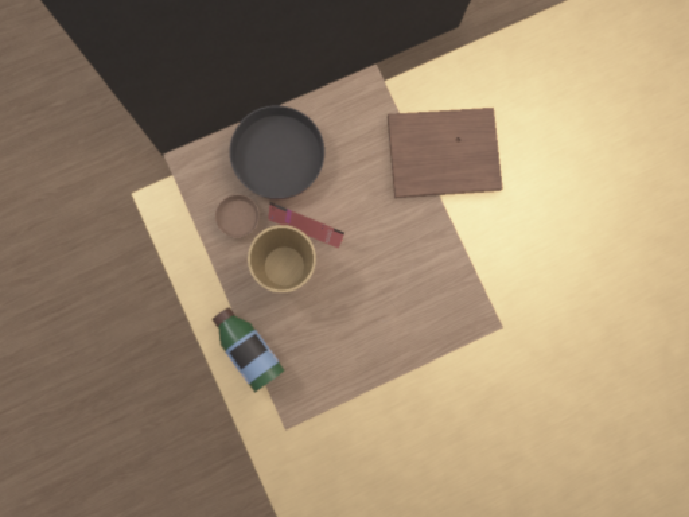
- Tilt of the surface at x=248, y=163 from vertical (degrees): 90
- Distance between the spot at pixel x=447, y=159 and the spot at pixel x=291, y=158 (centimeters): 22.8
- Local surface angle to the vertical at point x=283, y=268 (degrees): 90
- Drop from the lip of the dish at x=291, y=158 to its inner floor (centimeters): 2.5
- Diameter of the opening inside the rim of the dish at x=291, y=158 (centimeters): 13.2
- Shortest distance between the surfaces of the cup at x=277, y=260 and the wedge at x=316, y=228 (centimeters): 2.3
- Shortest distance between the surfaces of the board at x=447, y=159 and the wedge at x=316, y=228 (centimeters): 9.7
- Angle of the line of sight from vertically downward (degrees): 8
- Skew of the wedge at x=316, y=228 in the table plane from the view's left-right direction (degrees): 22
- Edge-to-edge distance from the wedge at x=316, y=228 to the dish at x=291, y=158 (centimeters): 1.2
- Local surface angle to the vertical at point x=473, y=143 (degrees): 90
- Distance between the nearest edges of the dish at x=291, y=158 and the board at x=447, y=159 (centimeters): 9.8
